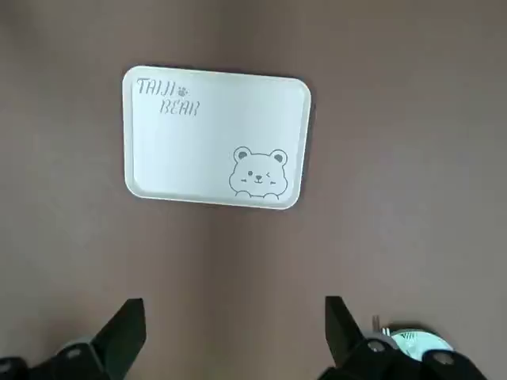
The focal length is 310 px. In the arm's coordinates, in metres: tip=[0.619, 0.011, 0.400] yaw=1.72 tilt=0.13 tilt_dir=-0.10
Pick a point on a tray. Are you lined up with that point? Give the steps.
Tray: pixel (190, 142)
Spot straight below the gripper: (257, 168)
Gap right in the picture: about -0.115 m
Gap up in the picture: about 0.048 m
Picture right, in the arm's axes = (cos(yaw), sin(yaw)) = (cos(1.72), sin(1.72)) = (-0.149, 0.989)
Picture up, in the arm's axes = (-sin(yaw), cos(yaw)) = (-0.989, -0.149)
Move = gap right * picture right + gap up * picture up = -0.115 * (-0.149, 0.989) + 0.048 * (-0.989, -0.149) = (-0.030, -0.121) m
New position = tip + move = (0.619, 0.011) + (-0.030, -0.121) = (0.589, -0.110) m
Distance to move = sqrt((-0.030)^2 + (-0.121)^2) = 0.125 m
Lined up (within 0.02 m)? 0.125 >= 0.02, so no
